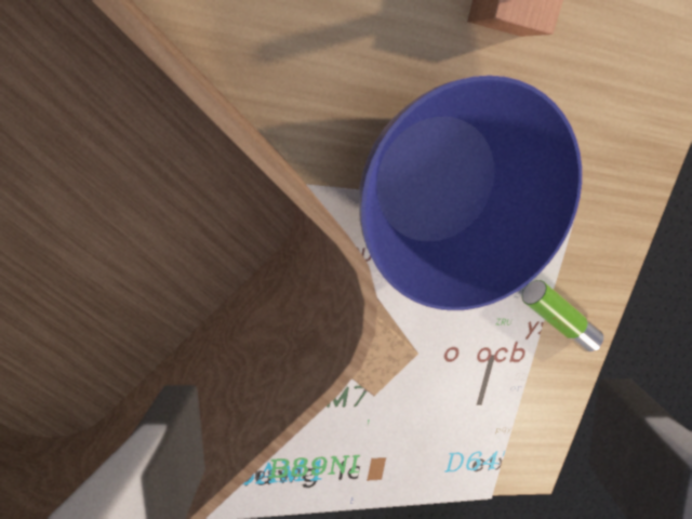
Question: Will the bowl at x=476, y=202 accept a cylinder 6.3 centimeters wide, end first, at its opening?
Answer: yes

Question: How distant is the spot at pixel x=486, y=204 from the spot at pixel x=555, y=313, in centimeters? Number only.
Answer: 8.7

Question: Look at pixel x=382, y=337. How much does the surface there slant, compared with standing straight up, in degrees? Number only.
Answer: 90

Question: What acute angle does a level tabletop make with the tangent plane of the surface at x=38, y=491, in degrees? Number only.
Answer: 90

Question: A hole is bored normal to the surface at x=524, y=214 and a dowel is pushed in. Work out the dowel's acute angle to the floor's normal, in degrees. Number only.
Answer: 64

